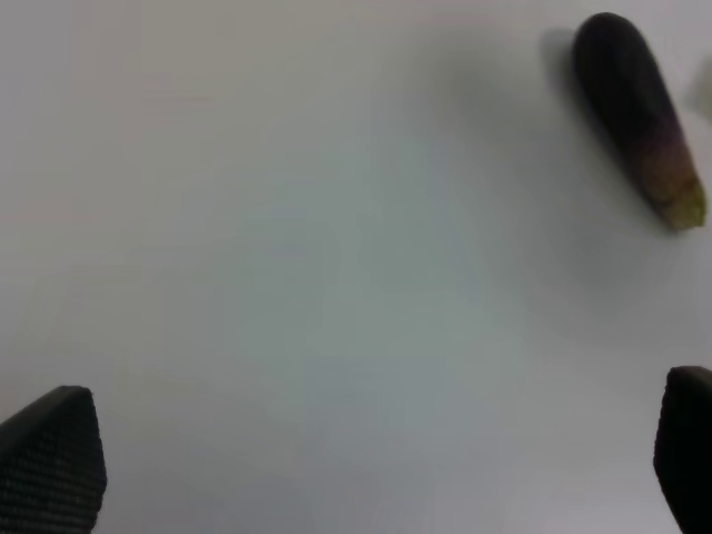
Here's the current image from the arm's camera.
the spot at pixel x=505, y=352 distance to camera:
15.1 in
farther from viewpoint the spot at pixel x=114, y=53 vs the spot at pixel x=17, y=328:
The spot at pixel x=114, y=53
sensor-to-spot at pixel x=233, y=288 distance:
14.3 in
the spot at pixel x=302, y=131 distance to camera:
16.0 in
the spot at pixel x=664, y=411 vs the spot at pixel x=117, y=107 closest:
The spot at pixel x=664, y=411
the spot at pixel x=233, y=288 → the spot at pixel x=117, y=107 length:
5.0 in
dist the spot at pixel x=114, y=53 to the spot at pixel x=302, y=131:
4.6 in
